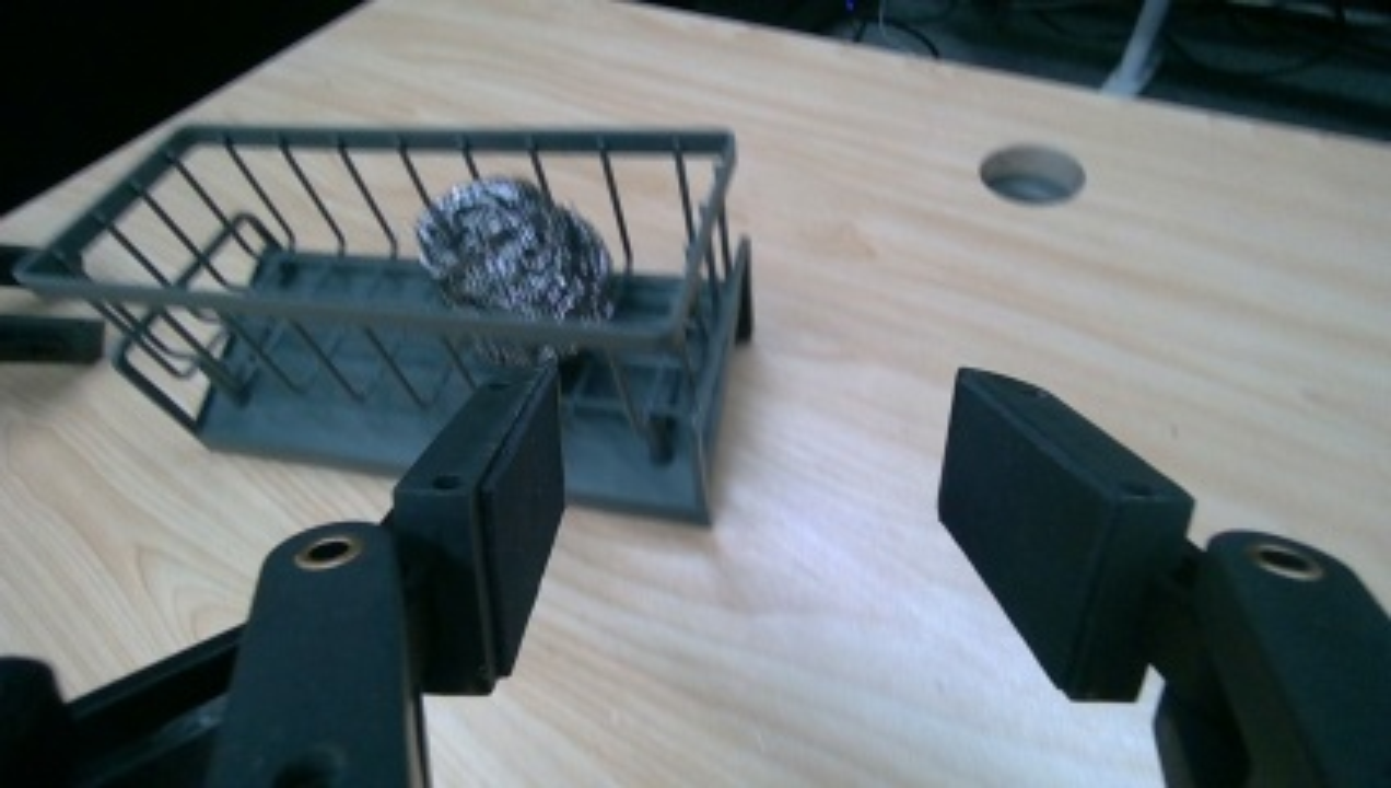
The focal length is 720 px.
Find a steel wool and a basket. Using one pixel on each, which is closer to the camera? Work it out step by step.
Steel wool: pixel (510, 251), depth ≈ 22.9 cm
Basket: pixel (408, 146), depth ≈ 26.3 cm
Depths: 22.9 < 26.3
Answer: steel wool
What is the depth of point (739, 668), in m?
0.228
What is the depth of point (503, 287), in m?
0.229
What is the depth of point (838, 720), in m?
0.216
